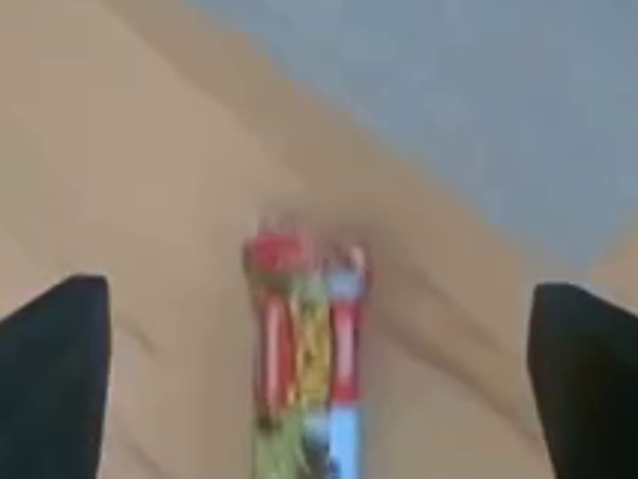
> I want to know how far the point at x=121, y=211 is from the camera. I need it in inches.
Approximately 10.9 in.
> Find the distance between the point at x=49, y=342 and the camera. I need it in inches.
Approximately 3.2 in.
> Compute the norm of the vector from the point at x=280, y=387 to the point at x=121, y=211. I need it in inches.
About 2.6 in.
> distance camera the point at x=280, y=387
I need it in inches.
Estimated at 10.4 in.
> How far into the scene is the point at x=94, y=208, counting from the camera, in inches?
Estimated at 10.9 in.
> Estimate the true distance between the point at x=277, y=10 and the point at x=49, y=342. I need it in inches.
Estimated: 7.5 in.
> What's the distance from my viewpoint to the point at x=369, y=100, in inches?
10.2 in from the camera.
